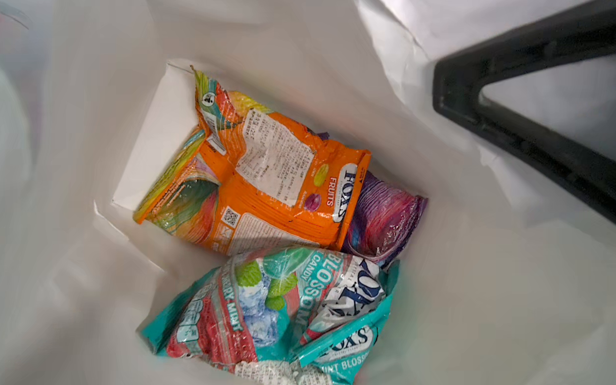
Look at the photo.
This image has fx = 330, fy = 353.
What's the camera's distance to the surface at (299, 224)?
25.2 centimetres
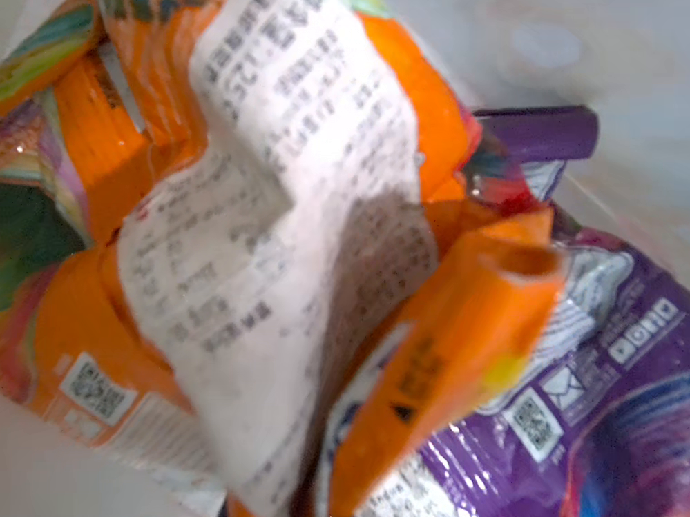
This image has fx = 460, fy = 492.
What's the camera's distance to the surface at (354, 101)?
6.2 centimetres
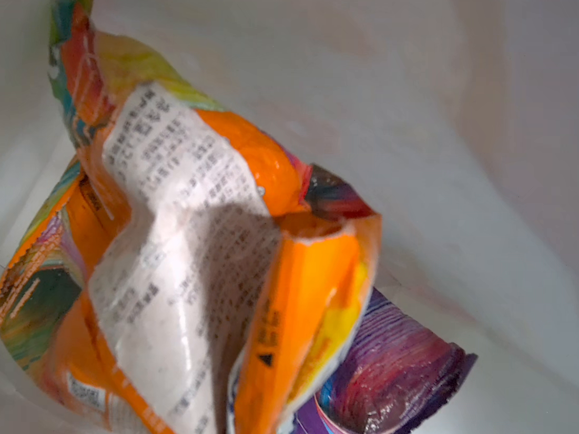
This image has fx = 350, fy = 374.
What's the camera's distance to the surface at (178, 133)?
6.8 centimetres
